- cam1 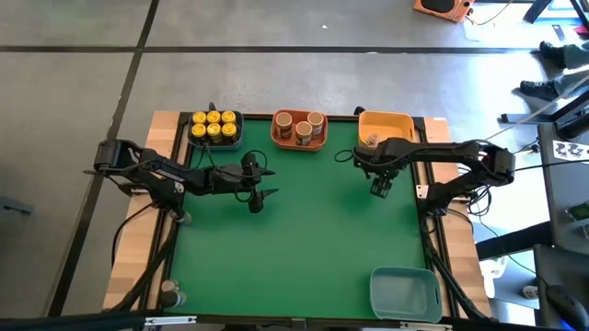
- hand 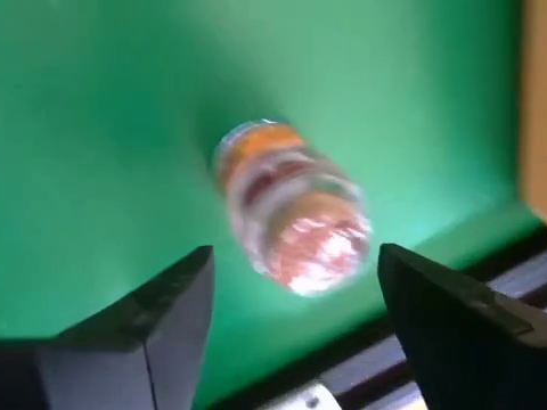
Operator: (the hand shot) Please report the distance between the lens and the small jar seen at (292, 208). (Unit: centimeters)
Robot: 10.5 centimeters
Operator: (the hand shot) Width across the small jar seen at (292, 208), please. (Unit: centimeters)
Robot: 3.9 centimeters
